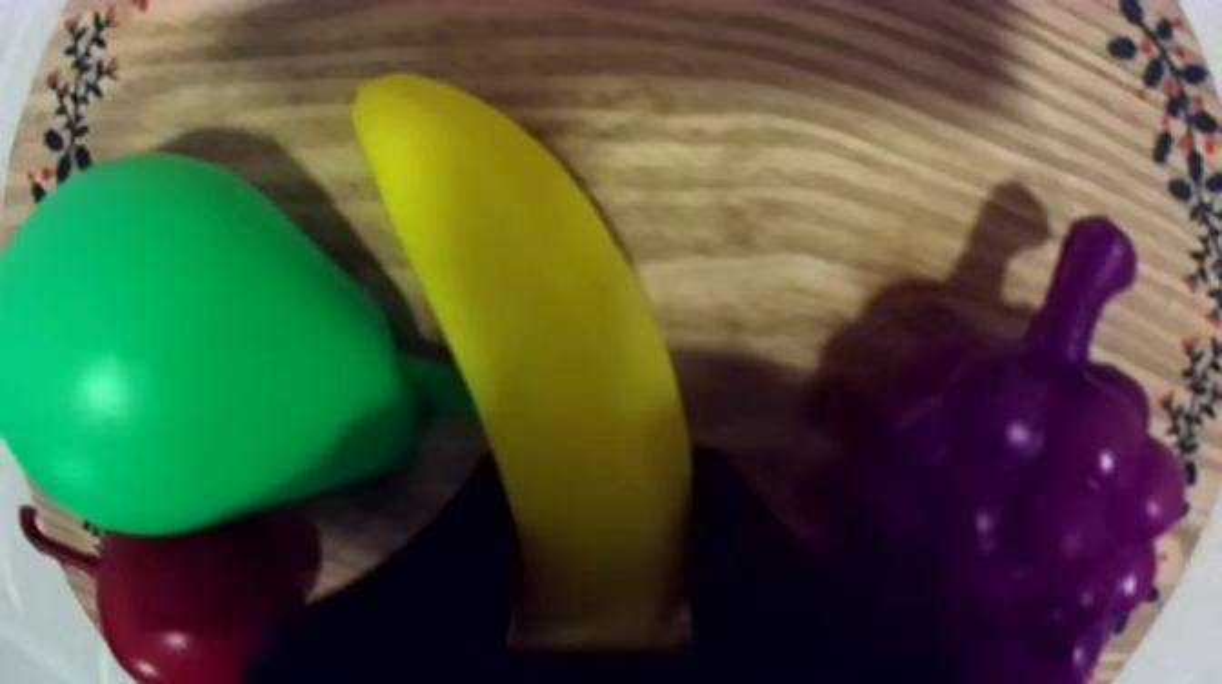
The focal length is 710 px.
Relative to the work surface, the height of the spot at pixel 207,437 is 45 mm.
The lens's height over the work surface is 126 mm.
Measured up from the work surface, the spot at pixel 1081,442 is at 46 mm.
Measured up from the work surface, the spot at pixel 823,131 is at 0 mm.
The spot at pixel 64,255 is 49 mm above the work surface.
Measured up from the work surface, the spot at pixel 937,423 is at 34 mm.
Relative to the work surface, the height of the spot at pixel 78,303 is 51 mm.
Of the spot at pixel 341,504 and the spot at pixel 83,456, the spot at pixel 341,504 is lower.
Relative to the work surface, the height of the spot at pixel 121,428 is 52 mm.
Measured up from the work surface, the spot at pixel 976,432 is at 39 mm.
